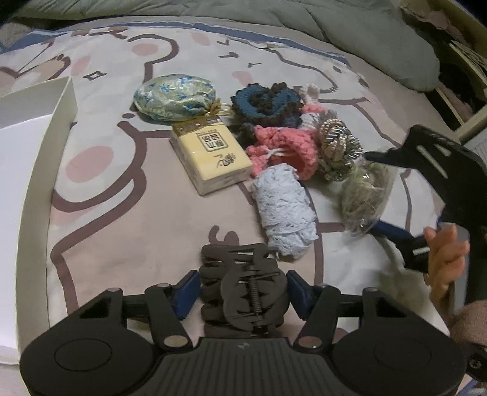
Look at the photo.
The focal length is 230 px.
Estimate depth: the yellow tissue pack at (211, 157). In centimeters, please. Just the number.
18.8
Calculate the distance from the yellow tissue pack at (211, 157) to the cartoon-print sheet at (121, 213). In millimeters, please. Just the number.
89
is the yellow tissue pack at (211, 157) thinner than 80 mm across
yes
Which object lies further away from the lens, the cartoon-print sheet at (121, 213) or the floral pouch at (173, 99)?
floral pouch
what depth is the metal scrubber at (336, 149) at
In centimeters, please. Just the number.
18.8
